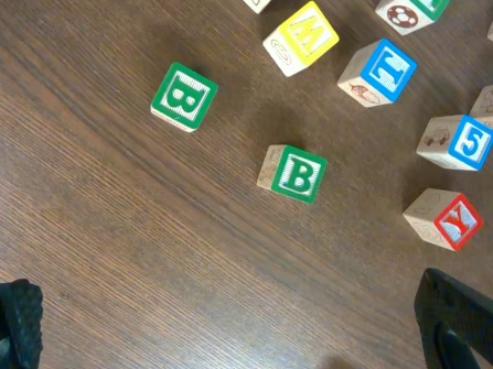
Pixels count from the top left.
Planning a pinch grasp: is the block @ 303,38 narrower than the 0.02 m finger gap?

nope

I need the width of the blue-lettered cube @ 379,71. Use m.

0.039 m

